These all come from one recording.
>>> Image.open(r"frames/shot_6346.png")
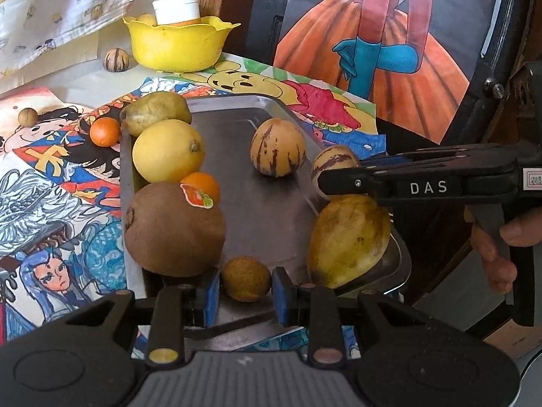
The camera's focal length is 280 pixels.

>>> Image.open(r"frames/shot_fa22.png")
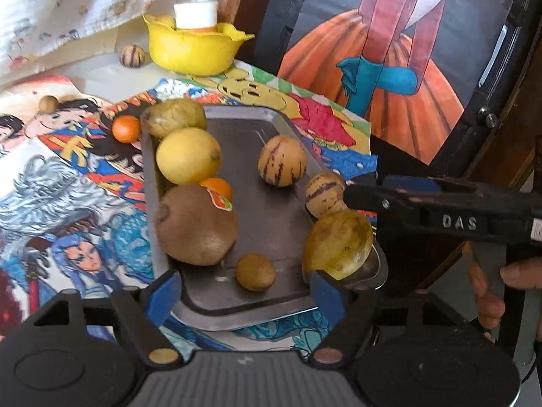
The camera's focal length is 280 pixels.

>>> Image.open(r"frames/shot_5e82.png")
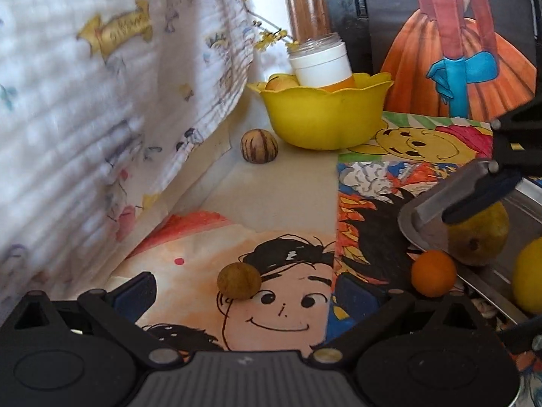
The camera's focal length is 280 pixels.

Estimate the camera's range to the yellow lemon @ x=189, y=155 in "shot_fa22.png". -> 23.0 cm
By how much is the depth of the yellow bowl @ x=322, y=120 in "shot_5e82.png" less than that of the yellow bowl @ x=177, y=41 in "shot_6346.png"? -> 5.8 cm
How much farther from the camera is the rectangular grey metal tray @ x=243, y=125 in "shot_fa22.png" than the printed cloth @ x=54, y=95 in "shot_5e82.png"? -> 28.8 cm
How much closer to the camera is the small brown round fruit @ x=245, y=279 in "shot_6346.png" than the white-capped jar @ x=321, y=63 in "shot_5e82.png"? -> 17.1 cm
